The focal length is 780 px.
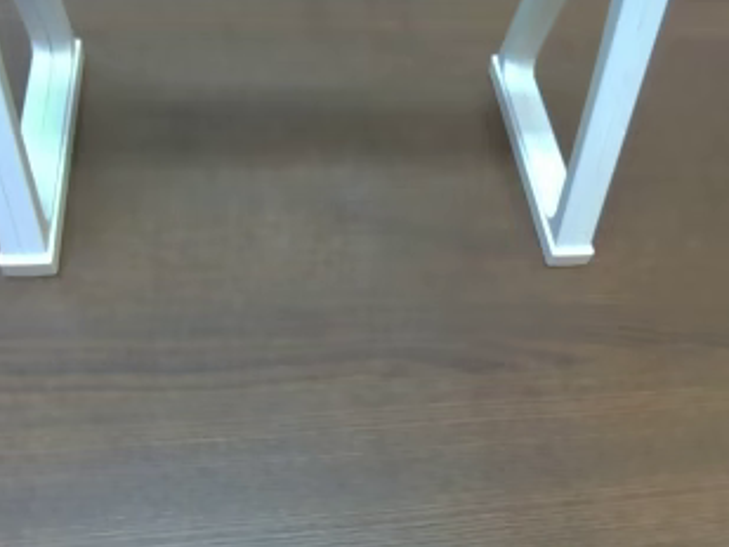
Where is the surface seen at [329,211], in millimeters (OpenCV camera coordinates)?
(-19, -34, 438)

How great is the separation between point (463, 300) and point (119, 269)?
0.177m

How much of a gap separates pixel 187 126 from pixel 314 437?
21.0cm

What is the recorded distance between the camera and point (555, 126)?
49.8 cm

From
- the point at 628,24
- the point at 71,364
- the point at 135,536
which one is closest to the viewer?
the point at 135,536

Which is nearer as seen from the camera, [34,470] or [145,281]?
[34,470]

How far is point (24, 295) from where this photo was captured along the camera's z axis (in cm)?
38.8

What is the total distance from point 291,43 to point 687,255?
0.932ft

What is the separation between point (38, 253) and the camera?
390 millimetres

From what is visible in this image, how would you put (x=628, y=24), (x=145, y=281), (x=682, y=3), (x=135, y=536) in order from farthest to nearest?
(x=682, y=3)
(x=145, y=281)
(x=628, y=24)
(x=135, y=536)

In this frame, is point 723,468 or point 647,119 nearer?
point 723,468

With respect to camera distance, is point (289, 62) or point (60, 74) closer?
point (60, 74)

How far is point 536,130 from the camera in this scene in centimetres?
46.8

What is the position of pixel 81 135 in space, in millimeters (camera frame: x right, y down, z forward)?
(-157, -76, 454)

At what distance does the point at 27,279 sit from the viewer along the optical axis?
39.3 centimetres

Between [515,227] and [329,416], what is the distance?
0.532 ft

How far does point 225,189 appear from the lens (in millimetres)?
440

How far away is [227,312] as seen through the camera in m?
0.393

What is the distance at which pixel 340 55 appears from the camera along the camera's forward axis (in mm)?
518

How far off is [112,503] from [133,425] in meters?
0.037

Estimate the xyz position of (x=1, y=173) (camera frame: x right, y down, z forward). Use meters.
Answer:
(-0.160, -0.044, 0.361)

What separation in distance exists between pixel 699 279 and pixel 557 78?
17.5cm

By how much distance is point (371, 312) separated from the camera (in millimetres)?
401
